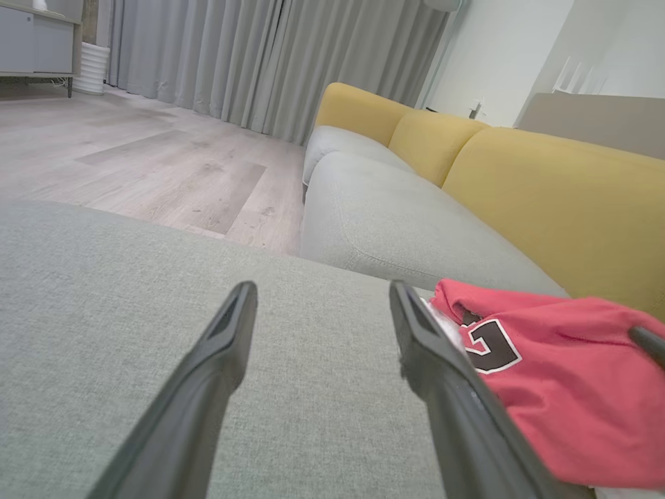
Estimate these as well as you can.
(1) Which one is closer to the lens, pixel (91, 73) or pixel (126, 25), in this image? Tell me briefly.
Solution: Pixel (91, 73), I think.
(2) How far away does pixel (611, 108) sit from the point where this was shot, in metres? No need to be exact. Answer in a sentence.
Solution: Pixel (611, 108) sits about 1.2 m away.
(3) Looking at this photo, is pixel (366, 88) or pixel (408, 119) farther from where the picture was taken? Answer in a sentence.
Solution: Pixel (366, 88) is deeper.
